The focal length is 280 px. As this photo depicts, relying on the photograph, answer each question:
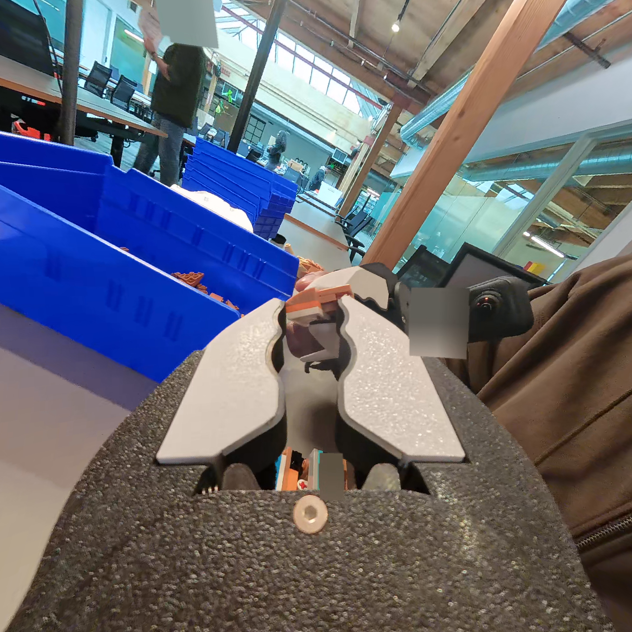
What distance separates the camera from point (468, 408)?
7.4 centimetres

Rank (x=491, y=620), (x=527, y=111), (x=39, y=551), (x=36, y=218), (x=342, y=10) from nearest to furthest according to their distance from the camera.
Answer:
(x=491, y=620)
(x=39, y=551)
(x=36, y=218)
(x=527, y=111)
(x=342, y=10)

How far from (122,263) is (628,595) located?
0.413 meters

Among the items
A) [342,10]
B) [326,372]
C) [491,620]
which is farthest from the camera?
[342,10]

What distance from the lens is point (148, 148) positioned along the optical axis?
2.762 m

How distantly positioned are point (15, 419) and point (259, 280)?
270 millimetres

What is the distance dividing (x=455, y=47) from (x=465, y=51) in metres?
0.185

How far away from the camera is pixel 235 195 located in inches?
34.58

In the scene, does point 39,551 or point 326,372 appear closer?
point 39,551

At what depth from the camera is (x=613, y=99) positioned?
2.329 metres

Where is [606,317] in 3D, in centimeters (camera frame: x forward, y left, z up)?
(29.0, -29.5, -0.2)

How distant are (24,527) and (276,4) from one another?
174.7 centimetres

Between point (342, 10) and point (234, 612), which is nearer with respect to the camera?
point (234, 612)

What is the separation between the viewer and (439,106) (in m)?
3.857

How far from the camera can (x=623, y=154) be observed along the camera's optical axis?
9.205 feet

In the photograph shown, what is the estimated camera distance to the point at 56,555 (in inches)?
1.84

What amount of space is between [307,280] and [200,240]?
21.8cm

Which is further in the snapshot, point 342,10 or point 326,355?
point 342,10

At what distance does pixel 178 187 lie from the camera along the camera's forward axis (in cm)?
65.9

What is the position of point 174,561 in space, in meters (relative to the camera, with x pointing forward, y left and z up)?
(0.043, 0.022, -0.038)

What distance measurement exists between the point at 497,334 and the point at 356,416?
7.51 inches

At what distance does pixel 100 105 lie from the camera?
2.163 m

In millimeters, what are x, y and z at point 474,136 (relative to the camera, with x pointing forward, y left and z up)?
(1516, -832, 943)
